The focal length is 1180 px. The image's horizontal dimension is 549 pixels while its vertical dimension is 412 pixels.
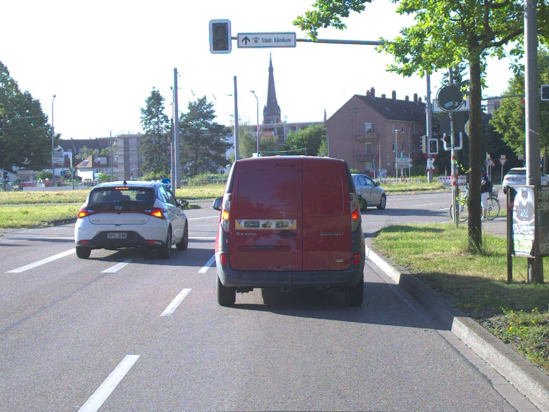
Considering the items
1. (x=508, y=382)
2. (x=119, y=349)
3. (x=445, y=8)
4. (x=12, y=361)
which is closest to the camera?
(x=508, y=382)

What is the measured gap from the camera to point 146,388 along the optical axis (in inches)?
339

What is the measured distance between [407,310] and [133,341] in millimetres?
3895

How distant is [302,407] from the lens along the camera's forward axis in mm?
7924

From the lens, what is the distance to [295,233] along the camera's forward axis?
13.0m

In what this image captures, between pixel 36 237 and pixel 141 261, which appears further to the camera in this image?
pixel 36 237

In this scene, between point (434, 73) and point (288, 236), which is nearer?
point (288, 236)

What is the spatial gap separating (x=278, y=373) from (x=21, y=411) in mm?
2291

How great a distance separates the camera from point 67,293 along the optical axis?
50.6 feet

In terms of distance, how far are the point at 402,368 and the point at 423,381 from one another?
75 cm

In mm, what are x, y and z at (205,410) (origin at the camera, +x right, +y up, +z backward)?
(-460, -1347, -7834)

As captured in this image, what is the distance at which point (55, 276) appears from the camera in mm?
18138

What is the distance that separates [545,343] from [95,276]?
9.86m

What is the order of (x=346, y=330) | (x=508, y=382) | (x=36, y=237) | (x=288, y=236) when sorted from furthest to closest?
(x=36, y=237) > (x=288, y=236) > (x=346, y=330) > (x=508, y=382)

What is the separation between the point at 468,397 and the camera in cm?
838

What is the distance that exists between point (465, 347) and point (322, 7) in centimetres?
1110

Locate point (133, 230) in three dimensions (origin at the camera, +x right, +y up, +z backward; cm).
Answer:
(-252, -43, -2106)

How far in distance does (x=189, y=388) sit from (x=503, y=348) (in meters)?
2.76

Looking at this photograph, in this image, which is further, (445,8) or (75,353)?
(445,8)

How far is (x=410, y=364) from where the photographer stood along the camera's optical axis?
386 inches

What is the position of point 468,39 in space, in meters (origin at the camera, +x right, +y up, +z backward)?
(3.13, 2.66, -18.86)

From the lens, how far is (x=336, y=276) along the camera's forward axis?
1311 centimetres

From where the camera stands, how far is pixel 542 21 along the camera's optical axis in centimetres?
1780
